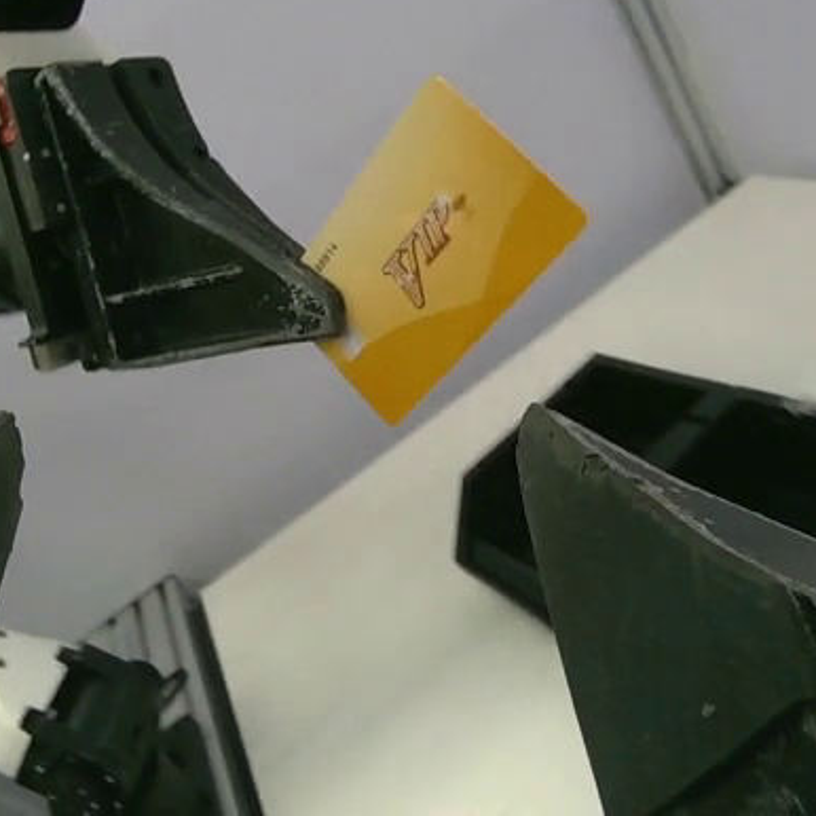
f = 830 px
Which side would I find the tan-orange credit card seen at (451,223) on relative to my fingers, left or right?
right
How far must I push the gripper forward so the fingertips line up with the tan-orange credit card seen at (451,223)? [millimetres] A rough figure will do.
74 millimeters
